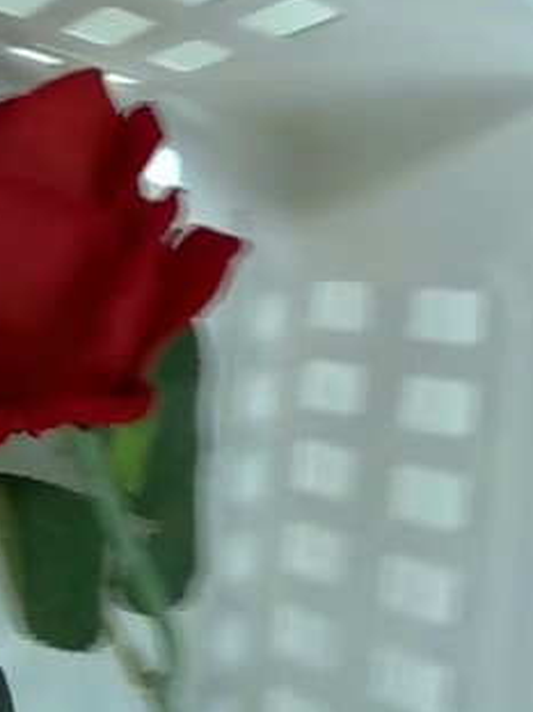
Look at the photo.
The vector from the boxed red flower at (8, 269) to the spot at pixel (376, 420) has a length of 5 inches.
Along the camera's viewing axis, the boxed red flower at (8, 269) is 6 inches out.
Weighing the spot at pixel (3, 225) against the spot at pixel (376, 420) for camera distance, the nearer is the spot at pixel (3, 225).
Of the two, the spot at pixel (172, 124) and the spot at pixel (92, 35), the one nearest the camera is the spot at pixel (92, 35).
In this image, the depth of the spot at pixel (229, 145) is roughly 11 inches.
